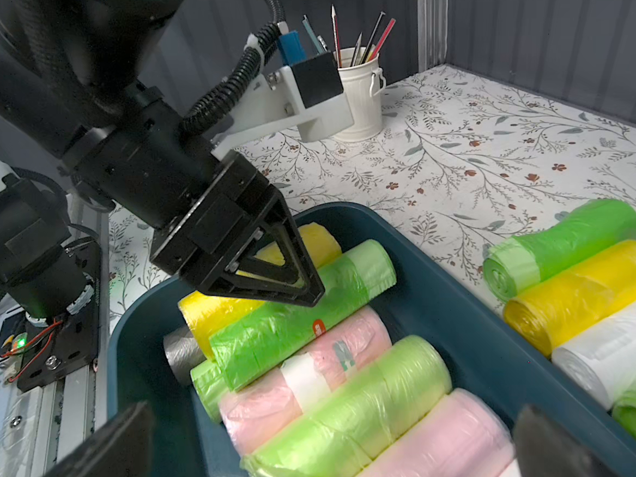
In camera coordinates, the yellow roll near (x=589, y=290) has a depth of 28.6 cm.
To reach the bright green roll near (x=524, y=260), the hand has to go right.
Only counting the approach direction, the bright green roll near (x=524, y=260) is forward of the fingertip plane by 20.5 cm.
To be in line with the yellow roll near (x=589, y=290), the fingertips should slide 19.6 cm to the right.
